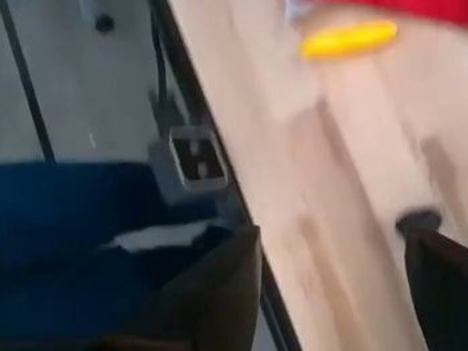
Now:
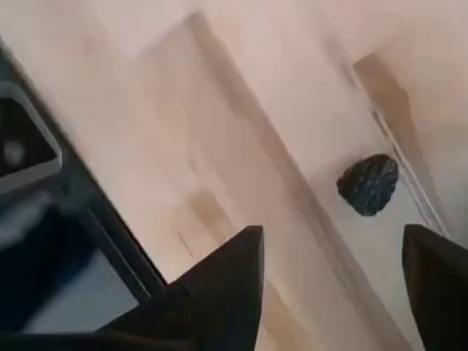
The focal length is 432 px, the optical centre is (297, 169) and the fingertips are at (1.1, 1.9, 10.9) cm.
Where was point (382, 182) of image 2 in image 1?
[427, 224]
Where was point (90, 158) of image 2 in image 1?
[243, 183]
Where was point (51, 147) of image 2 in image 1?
[222, 170]
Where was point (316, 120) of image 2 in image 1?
[390, 178]
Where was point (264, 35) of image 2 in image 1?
[364, 120]
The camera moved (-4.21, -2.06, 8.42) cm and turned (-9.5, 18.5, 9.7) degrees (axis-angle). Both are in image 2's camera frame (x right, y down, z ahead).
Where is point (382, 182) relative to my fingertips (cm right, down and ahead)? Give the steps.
Match in image 1: (427, 224)
Lens distortion: small
With the camera's turn undone = (427, 224) rotated by (9.5, -18.5, -9.7) degrees = (285, 141)
Parallax in x = 285 - 382 = -97 px
Pixels from centre = 285 - 297 = -12 px
Depth = (focal length * move right - pixels from centre * move ahead) / parallax = (432 * (-4.21) - (-12) * 8.42) / (-97) = (-1818.72 - (-101.04)) / (-97) = -1717.68 / (-97) = 17.7 cm
Right of the camera = (x - centre x) * depth / focal length = (382 - 297) * 17.7 / 432 = 3.5 cm
Down from the camera = (y - centre y) * depth / focal length = (182 - 169) * 17.7 / 432 = 0.5 cm
Offset = (right, down, depth) - fingertips = (3.5, 0.5, 17.7) - (1.1, 1.9, 10.9) = (2.4, -1.4, 6.8) cm
Between the fingers? no
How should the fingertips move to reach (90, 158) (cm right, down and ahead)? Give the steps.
Match in image 1: (243, 183)
Lens distortion: small
With the camera's turn undone = (243, 183) rotated by (9.5, -18.5, -9.7) degrees = (86, 131)
Parallax in y = 131 - 158 = -27 px
Pixels from centre = 131 - 169 = -38 px
Depth = (focal length * move down - pixels from centre * move ahead) / parallax = (432 * (-2.06) - (-38) * 8.42) / (-27) = (-889.92 - (-319.96)) / (-27) = -569.96 / (-27) = 21.1 cm
Right of the camera = (x - centre x) * depth / focal length = (90 - 297) * 21.1 / 432 = -10.1 cm
Down from the camera = (y - centre y) * depth / focal length = (158 - 169) * 21.1 / 432 = -0.5 cm
Offset = (right, down, depth) - fingertips = (-10.1, -0.5, 21.1) - (1.1, 1.9, 10.9) = (-11.2, -2.4, 10.2) cm
Between the fingers? no
